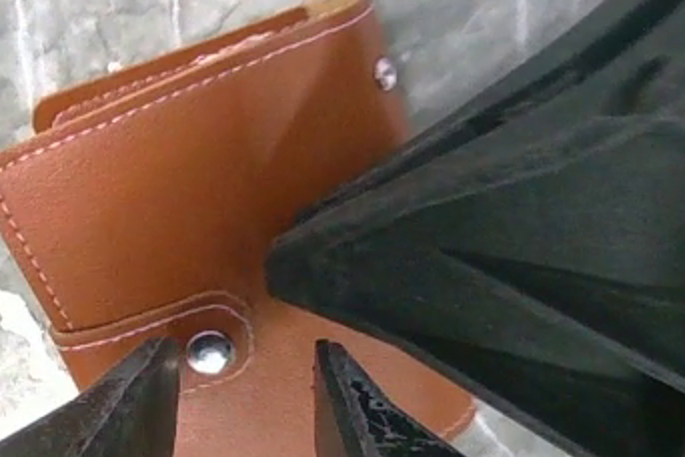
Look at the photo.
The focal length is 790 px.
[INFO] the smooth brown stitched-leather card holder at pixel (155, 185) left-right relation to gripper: left
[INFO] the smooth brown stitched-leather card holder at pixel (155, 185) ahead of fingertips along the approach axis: 0.9 in
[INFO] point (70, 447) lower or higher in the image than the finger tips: lower
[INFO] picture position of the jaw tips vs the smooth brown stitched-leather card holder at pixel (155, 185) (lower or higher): lower
